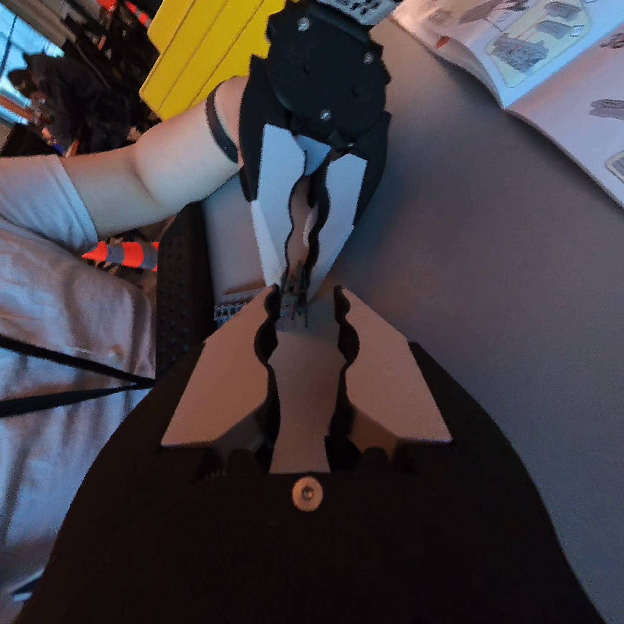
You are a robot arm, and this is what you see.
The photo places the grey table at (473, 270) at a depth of 0.143 metres.
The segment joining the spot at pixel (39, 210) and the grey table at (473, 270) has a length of 0.454 metres.
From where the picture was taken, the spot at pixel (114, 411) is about 0.301 metres away.
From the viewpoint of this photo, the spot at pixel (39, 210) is 0.311 metres away.
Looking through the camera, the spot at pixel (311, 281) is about 0.170 metres away.
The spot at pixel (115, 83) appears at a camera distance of 2.279 metres.
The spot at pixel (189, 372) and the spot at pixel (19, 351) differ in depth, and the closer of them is the spot at pixel (189, 372).
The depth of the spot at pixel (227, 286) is 0.284 metres.
